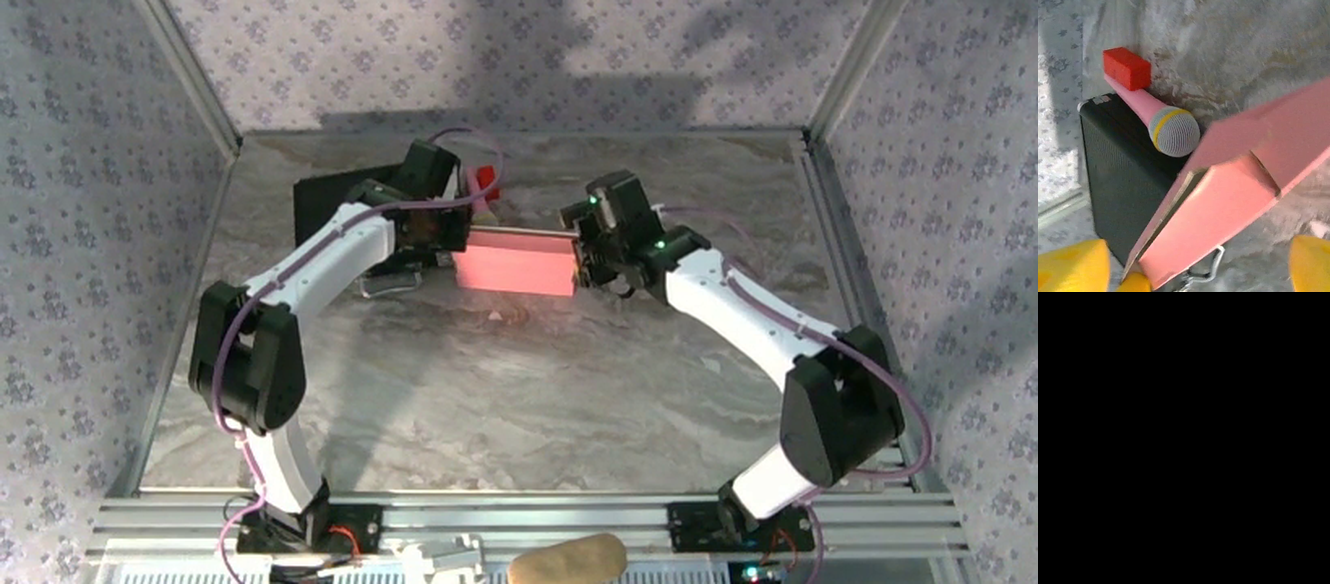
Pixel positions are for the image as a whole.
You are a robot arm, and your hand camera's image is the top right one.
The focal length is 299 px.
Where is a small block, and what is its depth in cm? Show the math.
Position in the image: (1126, 68)
Edge pixels: (1103, 53), (1150, 83)
Apparent size = √((1150 - 1103)² + (83 - 53)²) = 56 px
Physical size ≈ 6.8 cm
Depth = focal length × physical size / apparent size = 299 × 6.8 / 56 = 36.3 cm
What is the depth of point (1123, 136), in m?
0.347
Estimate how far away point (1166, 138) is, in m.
0.301
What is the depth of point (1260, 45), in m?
0.239
